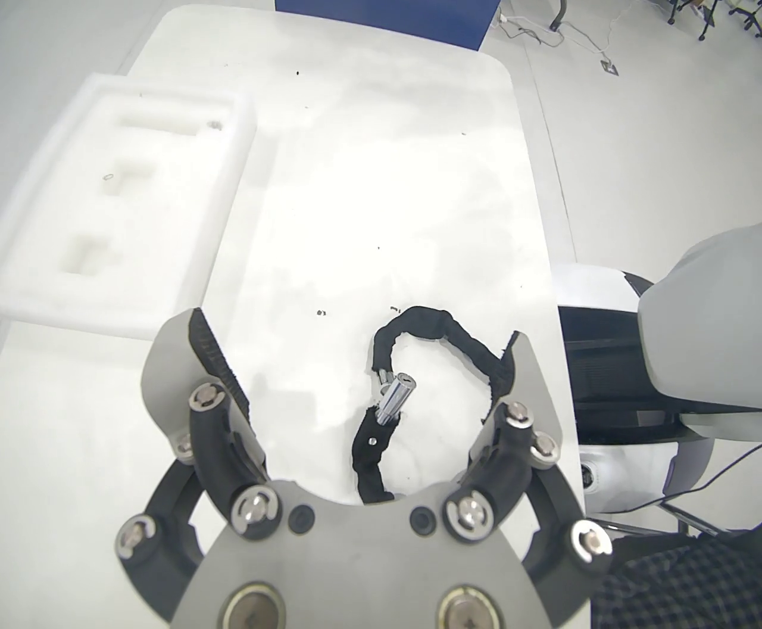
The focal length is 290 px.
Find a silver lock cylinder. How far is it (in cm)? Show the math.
Pixel: (396, 396)
Edges: (378, 423), (408, 375)
Size in pixels = √((408 − 378)² + (423 − 375)²) = 57 px
True size ≈ 5.0 cm
Distance from the camera = focal length × true size ÷ size in pixels = 290 × 5.0 ÷ 57 = 25.4 cm
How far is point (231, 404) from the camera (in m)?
0.084
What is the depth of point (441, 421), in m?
0.286
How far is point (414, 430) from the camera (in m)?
0.279
